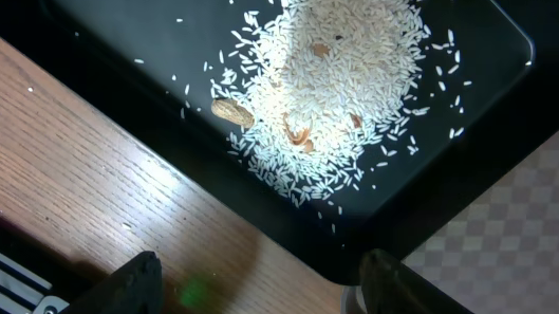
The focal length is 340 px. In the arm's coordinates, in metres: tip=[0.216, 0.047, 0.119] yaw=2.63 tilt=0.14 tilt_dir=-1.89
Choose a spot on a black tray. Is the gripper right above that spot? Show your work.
Black tray: at (104, 3)
Going straight down, the gripper lands at: (262, 138)
Offset right in the picture: about -0.094 m
Offset up in the picture: about 0.079 m
Picture right, in the arm's axes = (cos(yaw), sin(yaw)) = (cos(2.63), sin(2.63)) = (-0.872, 0.490)
Picture up, in the arm's axes = (-sin(yaw), cos(yaw)) = (-0.490, -0.872)
Move = offset right * picture right + offset up * picture up = -0.094 * (-0.872, 0.490) + 0.079 * (-0.490, -0.872) = (0.043, -0.115) m
Target = tip + move = (0.216, 0.047) + (0.043, -0.115) = (0.259, -0.068) m
Distance to move = sqrt(0.043^2 + (-0.115)^2) = 0.123 m
Lined up (within 0.02 m)? 0.123 >= 0.02, so no
